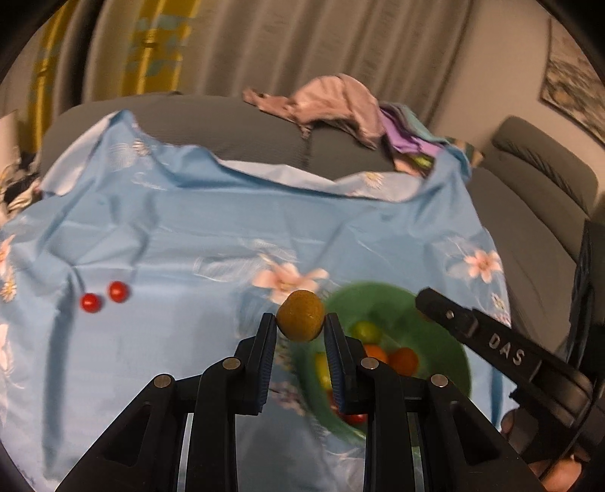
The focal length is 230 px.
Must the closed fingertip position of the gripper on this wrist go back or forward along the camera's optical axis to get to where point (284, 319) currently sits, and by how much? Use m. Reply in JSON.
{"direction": "back", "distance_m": 0.018}

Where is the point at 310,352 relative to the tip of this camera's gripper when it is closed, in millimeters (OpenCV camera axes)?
(8, 42, 51)

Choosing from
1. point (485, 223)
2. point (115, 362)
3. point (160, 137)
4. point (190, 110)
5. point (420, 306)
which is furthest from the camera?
point (485, 223)

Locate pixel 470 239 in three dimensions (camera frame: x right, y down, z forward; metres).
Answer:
(0.491, -0.058, 0.544)

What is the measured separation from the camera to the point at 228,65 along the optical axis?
0.624m

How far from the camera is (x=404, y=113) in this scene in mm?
513

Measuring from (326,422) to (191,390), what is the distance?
0.506 ft

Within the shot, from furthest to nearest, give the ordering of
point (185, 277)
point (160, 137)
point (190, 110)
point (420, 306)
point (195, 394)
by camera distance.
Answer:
point (190, 110) > point (160, 137) > point (185, 277) > point (420, 306) > point (195, 394)

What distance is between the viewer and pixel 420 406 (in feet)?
0.204

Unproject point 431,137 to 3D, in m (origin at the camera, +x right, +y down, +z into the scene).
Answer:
(0.367, -0.341, 0.515)

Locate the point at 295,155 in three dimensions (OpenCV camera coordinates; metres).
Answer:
(-0.014, -0.251, 0.526)

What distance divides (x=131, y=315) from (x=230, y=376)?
9.30 inches

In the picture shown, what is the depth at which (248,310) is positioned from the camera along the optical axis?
10.40 inches

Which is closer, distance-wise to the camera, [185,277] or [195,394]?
[195,394]

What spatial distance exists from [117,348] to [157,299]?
84mm

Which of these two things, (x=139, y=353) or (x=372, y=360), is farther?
(x=139, y=353)

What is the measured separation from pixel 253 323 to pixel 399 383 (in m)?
0.214

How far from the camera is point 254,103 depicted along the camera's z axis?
48.2 cm

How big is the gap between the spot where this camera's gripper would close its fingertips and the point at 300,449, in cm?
15.0

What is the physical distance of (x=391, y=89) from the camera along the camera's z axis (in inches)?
34.85

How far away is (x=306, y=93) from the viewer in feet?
1.589

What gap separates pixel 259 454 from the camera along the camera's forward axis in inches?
6.20

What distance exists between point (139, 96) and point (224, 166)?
0.331 meters

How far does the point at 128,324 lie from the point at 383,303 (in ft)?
1.041

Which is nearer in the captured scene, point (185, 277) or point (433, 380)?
point (433, 380)

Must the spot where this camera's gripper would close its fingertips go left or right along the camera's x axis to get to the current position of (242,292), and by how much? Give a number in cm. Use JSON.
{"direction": "left", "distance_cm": 7.1}

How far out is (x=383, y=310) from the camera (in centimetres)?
28.8
